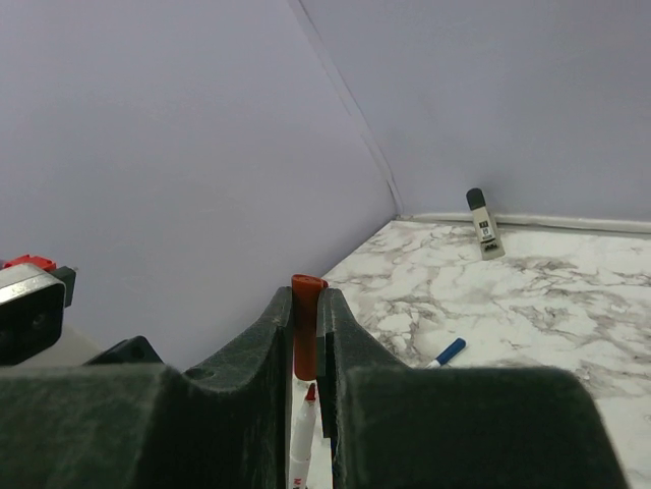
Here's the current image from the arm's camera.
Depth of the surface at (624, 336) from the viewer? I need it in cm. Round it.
39 centimetres.

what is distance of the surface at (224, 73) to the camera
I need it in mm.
705 millimetres.

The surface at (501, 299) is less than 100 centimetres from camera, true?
Yes.

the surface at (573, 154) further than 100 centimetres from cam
No.

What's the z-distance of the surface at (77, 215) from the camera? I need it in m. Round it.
0.61 metres.

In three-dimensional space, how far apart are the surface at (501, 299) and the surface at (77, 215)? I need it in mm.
632 millimetres.

